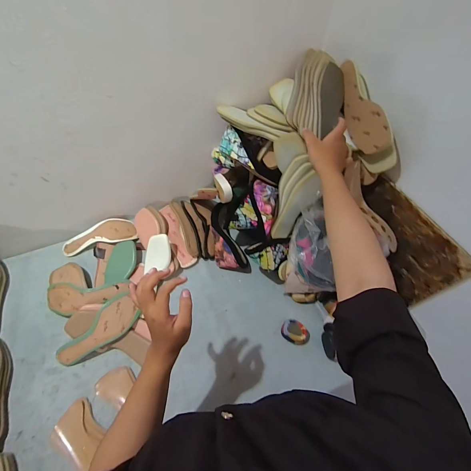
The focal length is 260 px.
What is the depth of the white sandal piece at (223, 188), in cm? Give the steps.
Opposite edges: (219, 173), (228, 202)
Physical size ≈ 8.4 cm
Size in pixels = √((228 − 219)² + (202 − 173)²) = 30 px
Distance = focal length × physical size ÷ size in pixels = 260 × 8.4 ÷ 30 = 72.8 cm
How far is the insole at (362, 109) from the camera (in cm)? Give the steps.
Opposite edges: (342, 63), (385, 150)
Physical size ≈ 22.1 cm
Size in pixels = √((385 − 342)² + (150 − 63)²) = 97 px
Distance = focal length × physical size ÷ size in pixels = 260 × 22.1 ÷ 97 = 59.2 cm
